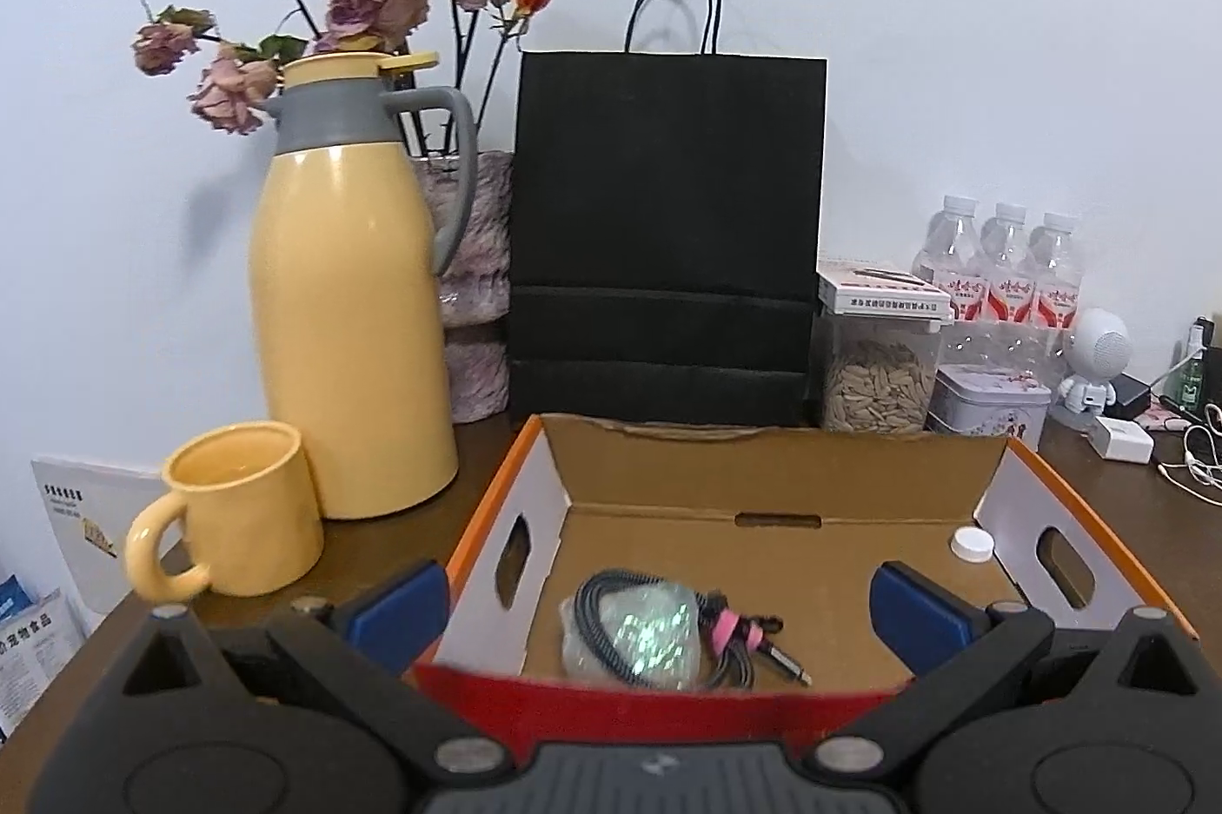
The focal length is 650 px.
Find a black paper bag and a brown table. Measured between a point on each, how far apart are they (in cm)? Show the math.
Black paper bag: pixel (670, 230), depth ≈ 51.0 cm
Brown table: pixel (1183, 569), depth ≈ 36.2 cm
Difference across the image ≈ 47.2 cm
Depth difference = 51.0 - 36.2 = 14.8 cm
Straight-line distance = √(difference across the image² + depth difference²) = √(47.2² + 14.8²) = 49.5 cm
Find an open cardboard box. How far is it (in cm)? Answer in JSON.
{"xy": [774, 473], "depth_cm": 42.2}
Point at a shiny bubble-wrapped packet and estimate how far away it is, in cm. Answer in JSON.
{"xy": [635, 638], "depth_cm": 25.5}
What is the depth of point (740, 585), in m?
0.37
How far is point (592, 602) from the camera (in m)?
0.27
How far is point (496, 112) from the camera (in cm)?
57.3
